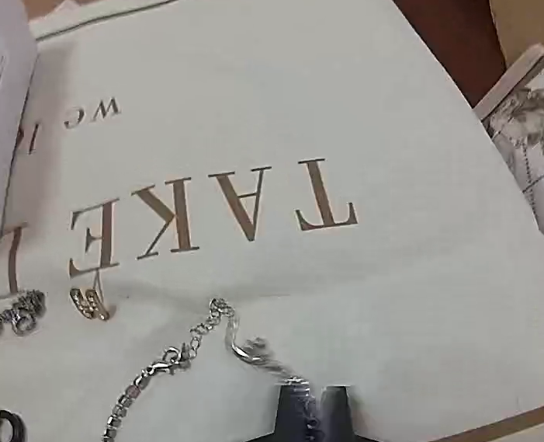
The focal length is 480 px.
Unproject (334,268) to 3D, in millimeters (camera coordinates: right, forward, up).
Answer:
(19, 144, -14)

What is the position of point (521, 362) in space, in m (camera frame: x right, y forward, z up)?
(0.074, 0.124, -0.041)

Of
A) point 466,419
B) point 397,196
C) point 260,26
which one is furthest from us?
point 260,26

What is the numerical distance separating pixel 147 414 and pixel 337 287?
67mm

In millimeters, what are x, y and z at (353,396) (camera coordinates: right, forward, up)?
(22, 123, -48)

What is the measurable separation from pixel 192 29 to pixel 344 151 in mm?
102

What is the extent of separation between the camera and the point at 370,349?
0.427 feet

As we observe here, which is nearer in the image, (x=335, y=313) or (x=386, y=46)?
(x=335, y=313)

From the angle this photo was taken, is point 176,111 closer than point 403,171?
No

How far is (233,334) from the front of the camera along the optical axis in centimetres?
13.5

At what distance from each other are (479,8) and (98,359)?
44.21 inches

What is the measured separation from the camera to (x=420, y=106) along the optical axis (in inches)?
7.03

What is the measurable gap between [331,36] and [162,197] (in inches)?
4.17

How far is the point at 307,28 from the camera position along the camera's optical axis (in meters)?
0.207

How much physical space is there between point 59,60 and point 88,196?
0.304 feet

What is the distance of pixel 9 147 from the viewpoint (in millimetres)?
176

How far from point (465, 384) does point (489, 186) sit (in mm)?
72

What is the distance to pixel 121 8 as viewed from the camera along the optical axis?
230 mm

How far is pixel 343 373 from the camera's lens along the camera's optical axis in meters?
0.127

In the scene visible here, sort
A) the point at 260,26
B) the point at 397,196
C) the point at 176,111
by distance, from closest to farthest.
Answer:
the point at 397,196 < the point at 176,111 < the point at 260,26

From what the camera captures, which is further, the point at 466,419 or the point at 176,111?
the point at 176,111

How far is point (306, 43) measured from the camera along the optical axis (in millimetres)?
201

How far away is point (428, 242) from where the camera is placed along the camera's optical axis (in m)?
0.147
